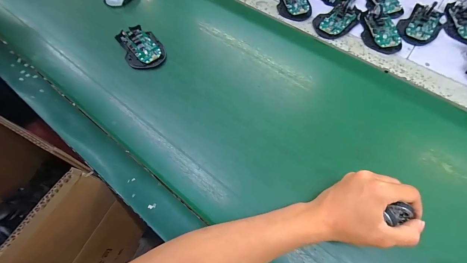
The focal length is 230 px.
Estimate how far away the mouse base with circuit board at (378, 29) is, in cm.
46.2
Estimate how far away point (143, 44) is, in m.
0.45
